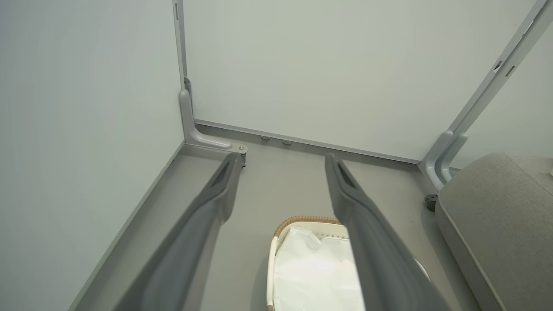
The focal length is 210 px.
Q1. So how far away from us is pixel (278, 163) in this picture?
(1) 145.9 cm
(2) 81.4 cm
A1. (2)

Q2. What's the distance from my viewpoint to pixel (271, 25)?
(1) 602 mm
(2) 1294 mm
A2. (1)

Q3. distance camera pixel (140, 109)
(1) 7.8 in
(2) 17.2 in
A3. (2)

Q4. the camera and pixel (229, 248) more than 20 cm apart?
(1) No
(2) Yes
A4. (2)

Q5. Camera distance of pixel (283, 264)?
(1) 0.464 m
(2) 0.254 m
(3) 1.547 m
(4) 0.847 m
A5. (1)

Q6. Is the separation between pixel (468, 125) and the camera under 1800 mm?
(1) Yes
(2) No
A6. (1)

